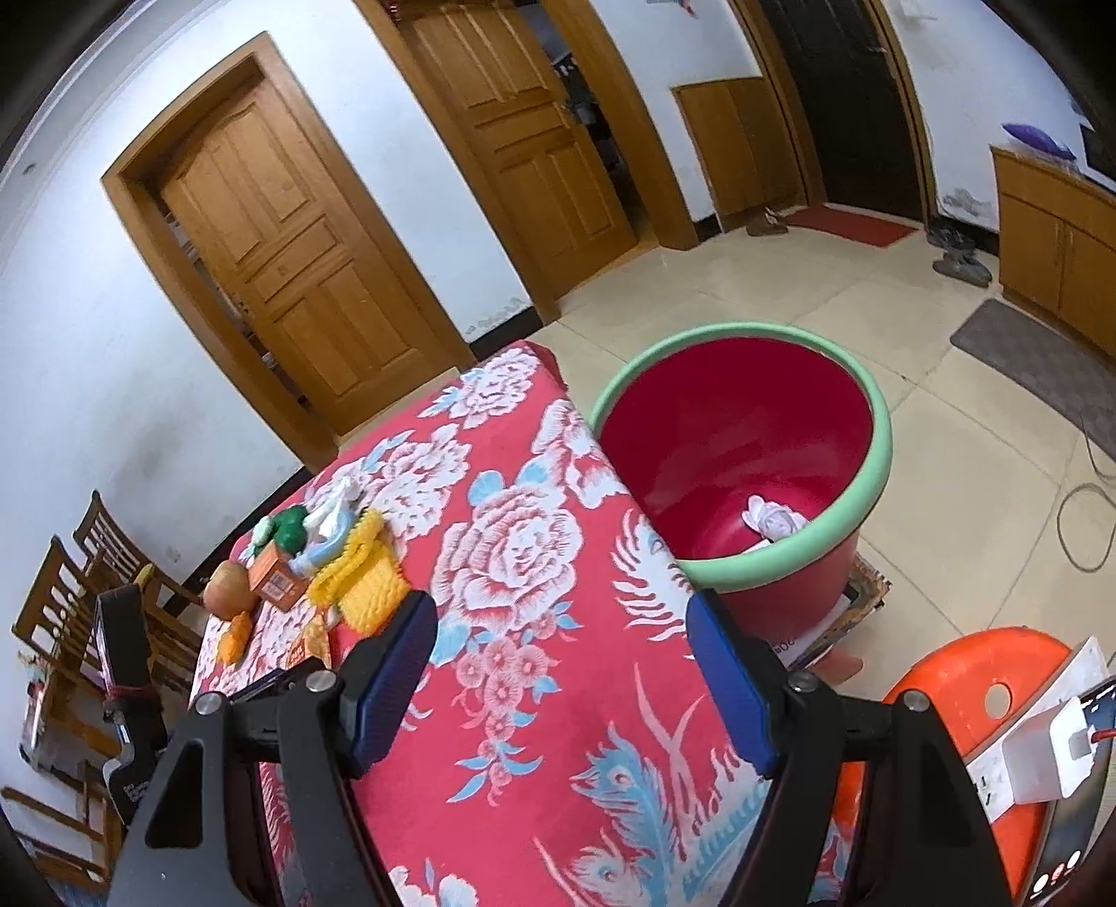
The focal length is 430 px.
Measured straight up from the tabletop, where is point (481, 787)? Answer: 0.0 inches
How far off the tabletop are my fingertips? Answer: 3.4 inches
